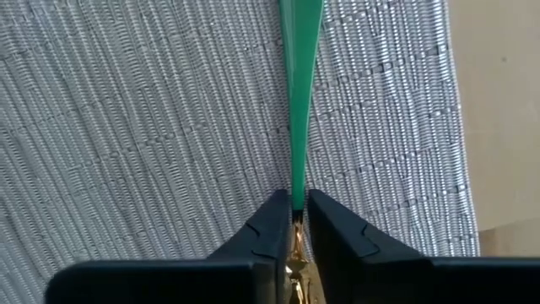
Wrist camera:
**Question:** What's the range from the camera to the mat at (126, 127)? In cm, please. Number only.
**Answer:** 8.5

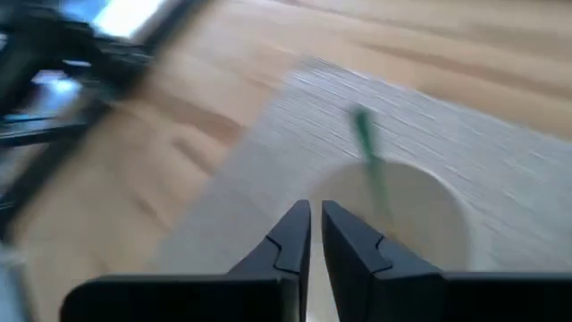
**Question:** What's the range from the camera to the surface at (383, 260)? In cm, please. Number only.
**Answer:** 6.3

